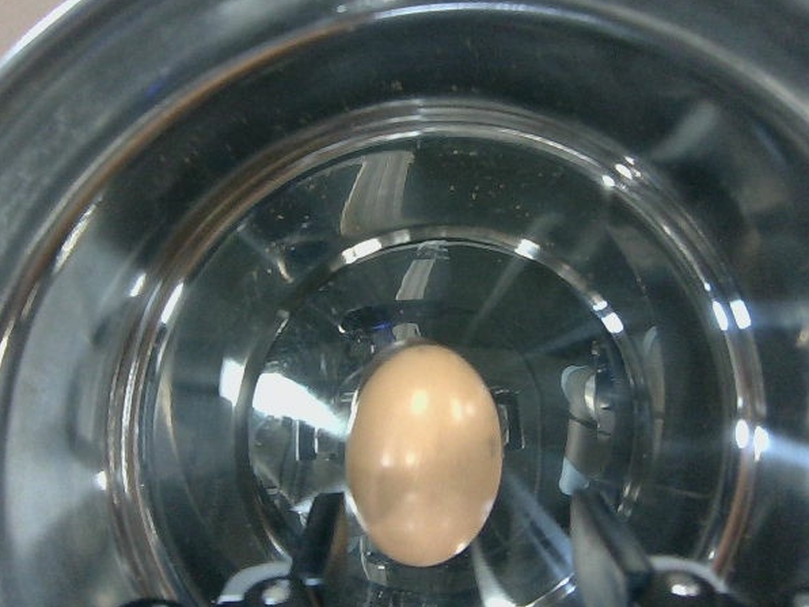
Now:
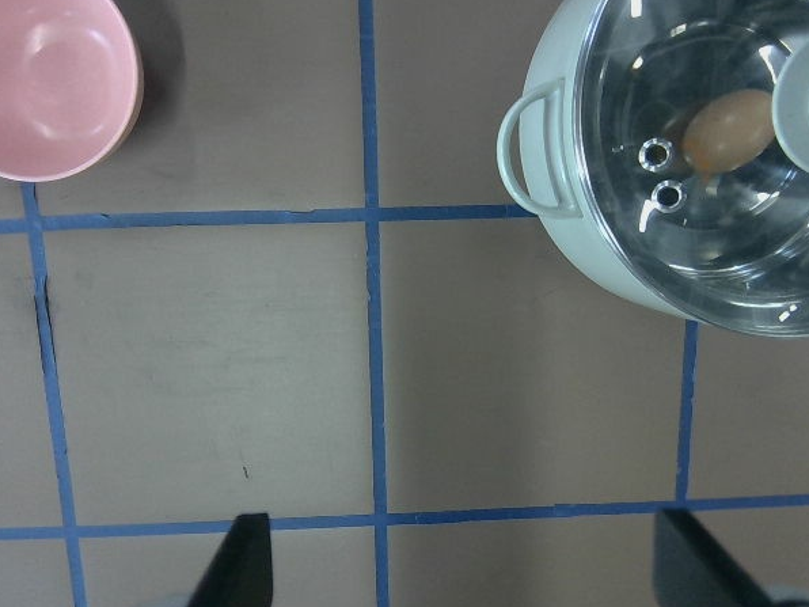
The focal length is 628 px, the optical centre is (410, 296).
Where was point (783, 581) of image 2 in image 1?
out of view
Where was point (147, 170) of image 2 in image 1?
out of view
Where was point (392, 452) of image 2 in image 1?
out of view
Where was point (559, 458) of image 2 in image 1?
out of view
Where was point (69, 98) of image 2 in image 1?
out of view
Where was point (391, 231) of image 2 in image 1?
out of view
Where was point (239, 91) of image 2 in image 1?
out of view
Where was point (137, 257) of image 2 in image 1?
out of view
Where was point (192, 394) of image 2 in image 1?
out of view
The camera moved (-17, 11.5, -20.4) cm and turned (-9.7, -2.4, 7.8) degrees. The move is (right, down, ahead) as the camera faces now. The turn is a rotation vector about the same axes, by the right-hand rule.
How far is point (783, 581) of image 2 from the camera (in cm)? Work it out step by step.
Match in image 1: out of view, so can't triangulate
Estimated depth ≈ 51.3 cm
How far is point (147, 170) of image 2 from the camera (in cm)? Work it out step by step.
Match in image 1: out of view, so can't triangulate
Estimated depth ≈ 43.9 cm
